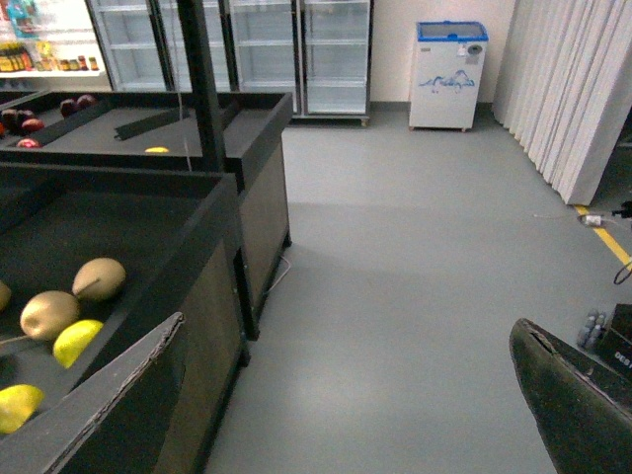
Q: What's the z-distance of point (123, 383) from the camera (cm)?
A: It's roughly 7.3cm from the lens.
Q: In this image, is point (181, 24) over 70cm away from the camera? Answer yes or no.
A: yes
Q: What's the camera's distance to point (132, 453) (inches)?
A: 3.0in.
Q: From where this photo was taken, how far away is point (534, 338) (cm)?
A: The depth is 9.0cm.
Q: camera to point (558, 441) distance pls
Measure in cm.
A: Close to 8.2cm.
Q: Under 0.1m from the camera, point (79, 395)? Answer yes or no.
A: yes
